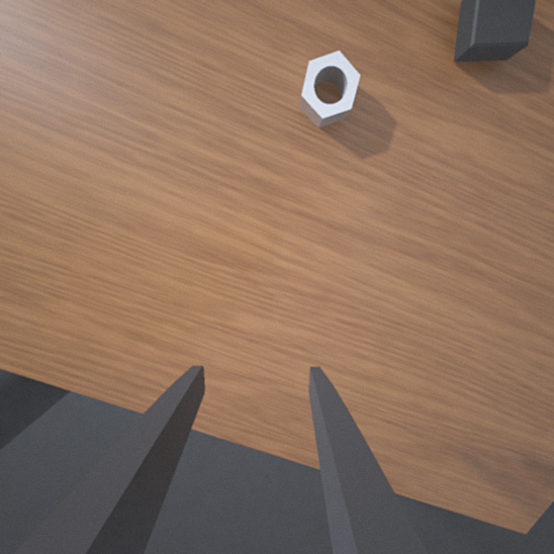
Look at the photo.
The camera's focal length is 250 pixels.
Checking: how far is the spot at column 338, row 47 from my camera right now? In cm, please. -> 19.4 centimeters
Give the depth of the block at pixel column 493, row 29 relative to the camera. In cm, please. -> 17.5 centimeters
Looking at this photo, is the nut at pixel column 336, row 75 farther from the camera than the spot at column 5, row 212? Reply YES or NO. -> NO
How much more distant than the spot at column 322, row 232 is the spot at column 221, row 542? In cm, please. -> 115.4 centimeters
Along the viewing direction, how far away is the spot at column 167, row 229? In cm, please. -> 22.6 centimeters
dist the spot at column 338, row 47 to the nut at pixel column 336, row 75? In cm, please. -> 2.7 centimeters
